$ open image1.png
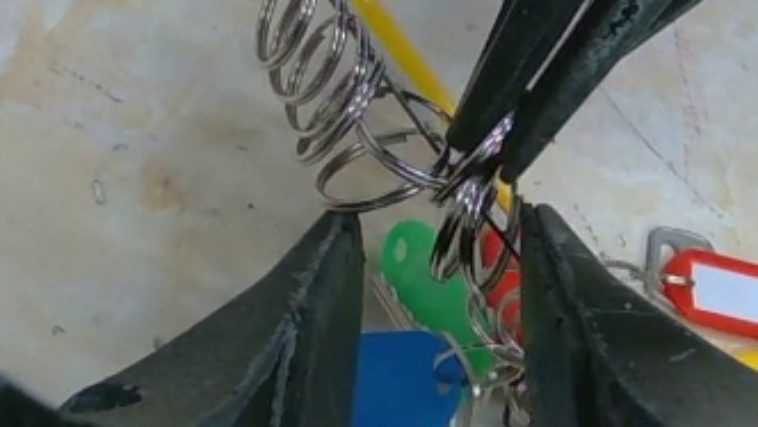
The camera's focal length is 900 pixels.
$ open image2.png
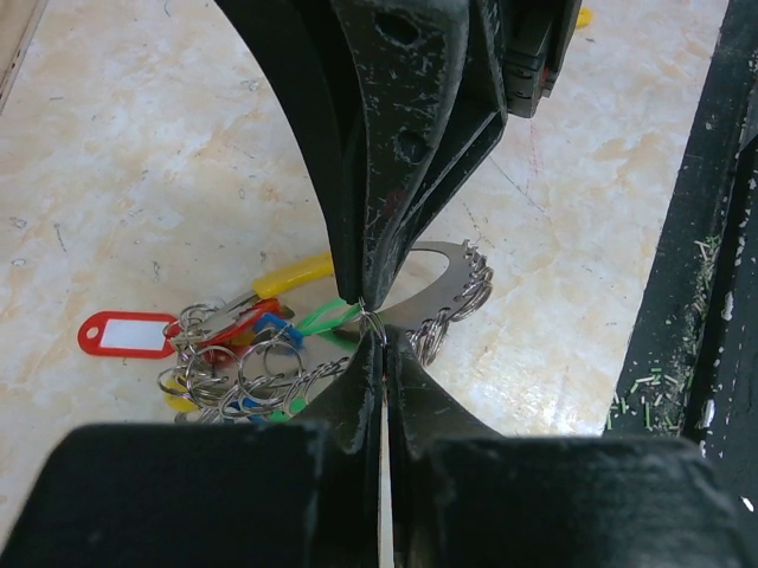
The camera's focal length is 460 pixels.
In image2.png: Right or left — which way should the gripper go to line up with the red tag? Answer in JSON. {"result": "left"}
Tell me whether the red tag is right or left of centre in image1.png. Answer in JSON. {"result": "right"}
